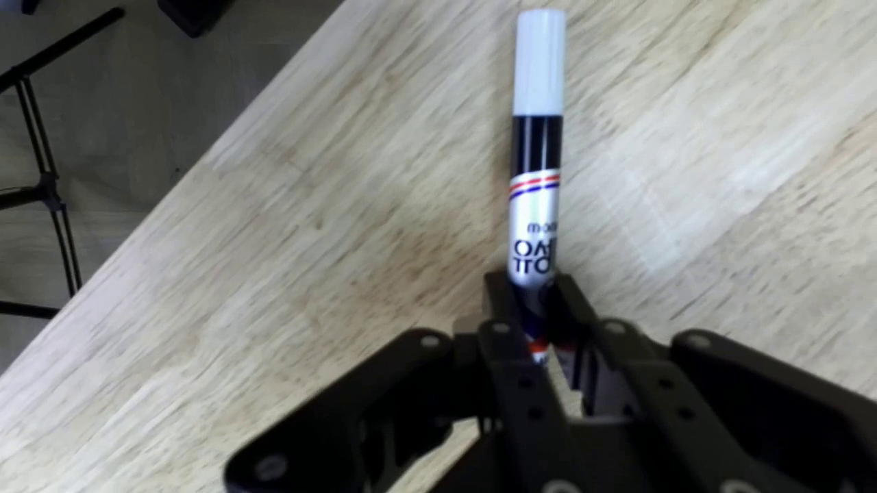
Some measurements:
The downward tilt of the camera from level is 75°.
